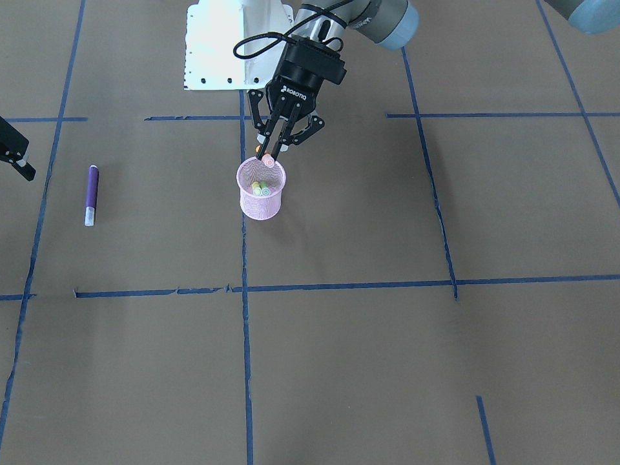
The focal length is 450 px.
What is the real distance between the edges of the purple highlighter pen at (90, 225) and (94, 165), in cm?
12.9
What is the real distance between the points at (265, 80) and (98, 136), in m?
0.391
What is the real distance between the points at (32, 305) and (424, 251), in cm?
74.4
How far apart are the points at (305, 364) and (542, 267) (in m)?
0.510
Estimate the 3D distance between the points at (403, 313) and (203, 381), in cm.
38.2
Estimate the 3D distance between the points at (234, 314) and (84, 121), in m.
0.544
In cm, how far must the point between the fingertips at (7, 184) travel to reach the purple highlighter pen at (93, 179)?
24.2
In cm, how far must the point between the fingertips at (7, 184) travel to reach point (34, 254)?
21.3
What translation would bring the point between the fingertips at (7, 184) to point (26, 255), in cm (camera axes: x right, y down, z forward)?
-6.7, 11.5, 17.3
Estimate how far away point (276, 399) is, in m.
0.756
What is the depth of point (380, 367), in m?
0.786
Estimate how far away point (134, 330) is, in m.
0.795
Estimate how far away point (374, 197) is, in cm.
92.5
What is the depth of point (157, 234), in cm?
87.4
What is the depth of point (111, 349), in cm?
78.0
